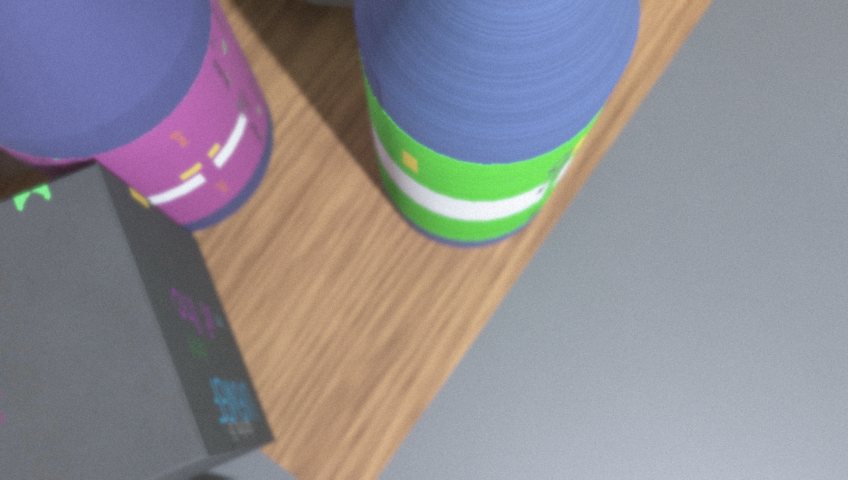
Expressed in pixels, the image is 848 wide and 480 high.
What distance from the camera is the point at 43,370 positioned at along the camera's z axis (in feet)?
0.664

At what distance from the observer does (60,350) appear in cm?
20.3

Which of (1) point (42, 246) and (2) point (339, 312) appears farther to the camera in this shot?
(2) point (339, 312)

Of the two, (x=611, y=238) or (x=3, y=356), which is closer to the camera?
(x=3, y=356)

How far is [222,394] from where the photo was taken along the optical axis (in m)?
0.242

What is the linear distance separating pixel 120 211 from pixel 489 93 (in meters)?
0.090

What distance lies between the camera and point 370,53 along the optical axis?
18.5 centimetres

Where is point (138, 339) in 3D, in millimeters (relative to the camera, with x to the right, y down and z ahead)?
(-60, 21, 204)

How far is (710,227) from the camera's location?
0.309m

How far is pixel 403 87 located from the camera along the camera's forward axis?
18.1 cm

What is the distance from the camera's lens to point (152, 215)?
0.815 feet

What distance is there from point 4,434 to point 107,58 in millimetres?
80

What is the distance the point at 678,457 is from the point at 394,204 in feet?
0.381

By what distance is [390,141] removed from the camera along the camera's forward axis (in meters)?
0.222

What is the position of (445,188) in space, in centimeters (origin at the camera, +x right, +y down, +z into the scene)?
(0.5, -1.2, 22.9)

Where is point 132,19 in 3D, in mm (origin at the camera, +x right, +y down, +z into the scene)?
(-57, -43, 190)

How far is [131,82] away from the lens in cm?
19.6

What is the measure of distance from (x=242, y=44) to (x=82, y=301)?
13.7 centimetres

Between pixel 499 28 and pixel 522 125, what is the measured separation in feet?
0.085

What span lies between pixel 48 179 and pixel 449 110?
0.591 ft
